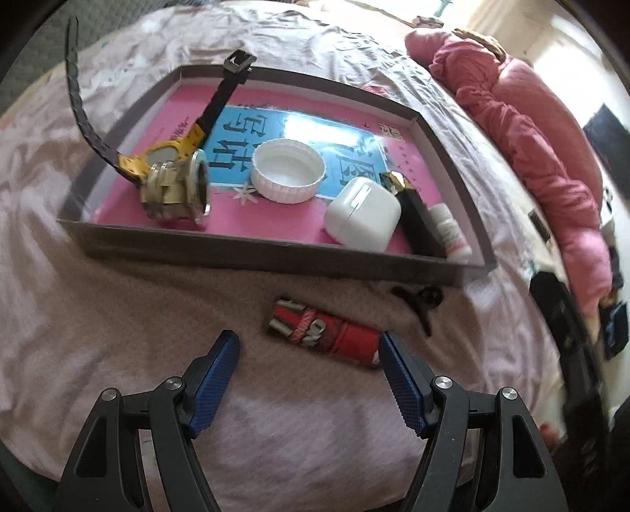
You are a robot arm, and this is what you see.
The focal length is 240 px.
what is distance between the brass fitting near <177, 193> and the white cap near <289, 169>
=> 80 mm
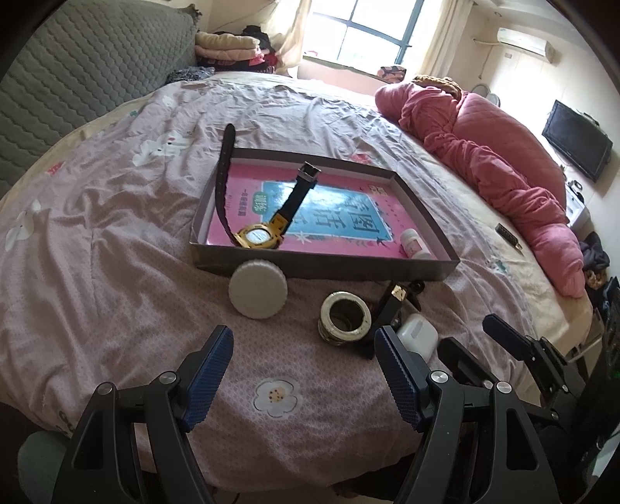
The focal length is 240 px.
what is distance between the gold watch near <258, 239> and the shallow dark box near <326, 268>
=> 70 mm
